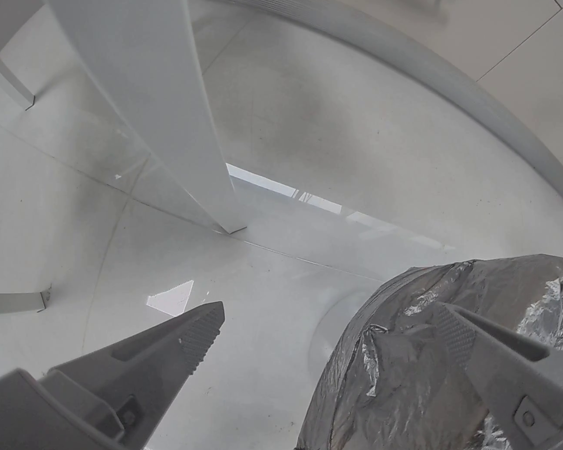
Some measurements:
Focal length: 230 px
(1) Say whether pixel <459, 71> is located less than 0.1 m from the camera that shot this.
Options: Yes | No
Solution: No
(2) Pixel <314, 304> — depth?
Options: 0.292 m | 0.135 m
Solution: 0.292 m
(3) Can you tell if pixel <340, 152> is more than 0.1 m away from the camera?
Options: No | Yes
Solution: Yes
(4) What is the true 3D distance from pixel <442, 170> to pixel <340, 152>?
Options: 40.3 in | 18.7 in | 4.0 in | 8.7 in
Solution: 8.7 in
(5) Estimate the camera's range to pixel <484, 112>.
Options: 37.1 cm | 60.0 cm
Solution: 37.1 cm
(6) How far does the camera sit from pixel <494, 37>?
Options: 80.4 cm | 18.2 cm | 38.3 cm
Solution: 18.2 cm
